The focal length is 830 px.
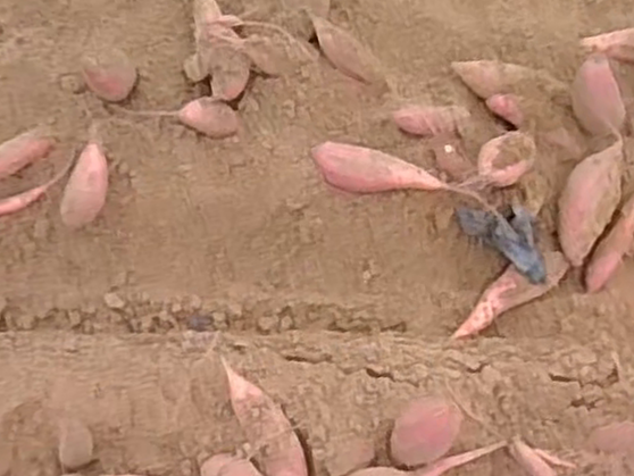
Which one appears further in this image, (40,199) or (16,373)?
(40,199)

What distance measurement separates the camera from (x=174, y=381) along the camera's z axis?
4.129ft

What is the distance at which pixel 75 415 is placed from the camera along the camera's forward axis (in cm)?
118.4

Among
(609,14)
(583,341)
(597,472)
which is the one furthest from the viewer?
(609,14)

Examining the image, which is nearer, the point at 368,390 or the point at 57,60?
the point at 368,390

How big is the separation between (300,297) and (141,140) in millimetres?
384

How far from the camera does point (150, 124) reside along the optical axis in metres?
1.473

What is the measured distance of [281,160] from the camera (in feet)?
4.721

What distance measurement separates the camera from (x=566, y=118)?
1.464m

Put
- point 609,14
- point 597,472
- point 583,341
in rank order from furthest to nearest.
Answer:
point 609,14 → point 583,341 → point 597,472

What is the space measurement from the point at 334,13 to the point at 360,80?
5.39 inches

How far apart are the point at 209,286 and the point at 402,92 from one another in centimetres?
48.5

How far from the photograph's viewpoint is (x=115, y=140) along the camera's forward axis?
143.9 cm

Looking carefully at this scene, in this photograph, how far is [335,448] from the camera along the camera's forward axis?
46.47 inches

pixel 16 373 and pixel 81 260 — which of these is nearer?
pixel 16 373

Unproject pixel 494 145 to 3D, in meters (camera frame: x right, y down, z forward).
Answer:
(0.302, -0.155, 1.380)

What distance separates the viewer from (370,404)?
1.219 m

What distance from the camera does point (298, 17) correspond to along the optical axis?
4.945 feet

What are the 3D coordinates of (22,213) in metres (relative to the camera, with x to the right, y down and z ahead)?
(-0.485, -0.043, 1.422)

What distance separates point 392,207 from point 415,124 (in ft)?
0.490

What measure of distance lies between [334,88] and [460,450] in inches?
26.29

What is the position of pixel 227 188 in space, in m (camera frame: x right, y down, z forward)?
(-0.150, -0.087, 1.447)
